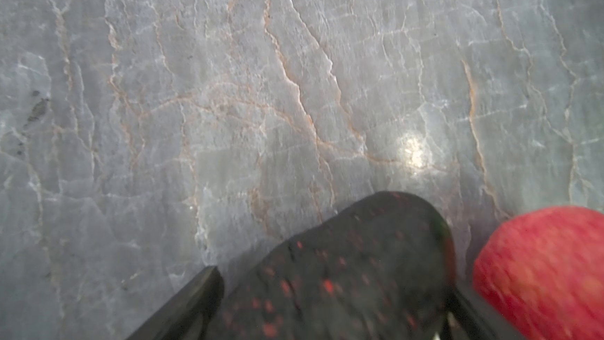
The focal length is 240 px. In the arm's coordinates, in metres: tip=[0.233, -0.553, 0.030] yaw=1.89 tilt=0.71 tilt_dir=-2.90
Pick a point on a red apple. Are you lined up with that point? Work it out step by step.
Red apple: at (562, 270)
Where the gripper would land if it went straight down: (316, 274)
Gap right in the picture ≈ 0.071 m
Gap up in the picture ≈ 0.009 m
Picture right, in the arm's axes = (cos(yaw), sin(yaw)) = (cos(1.89), sin(1.89)) = (-0.314, 0.949)
Picture up, in the arm's axes = (-sin(yaw), cos(yaw)) = (-0.949, -0.314)
Move = gap right · picture right + gap up · picture up = 0.071 · (-0.314, 0.949) + 0.009 · (-0.949, -0.314) = (-0.031, 0.065) m
Target = tip + move = (0.233, -0.553) + (-0.031, 0.065) = (0.202, -0.488) m
Distance to move = √((-0.031)² + 0.065²) = 0.072 m
Lined up (within 0.02 m)? 0.072 ≥ 0.02, so no
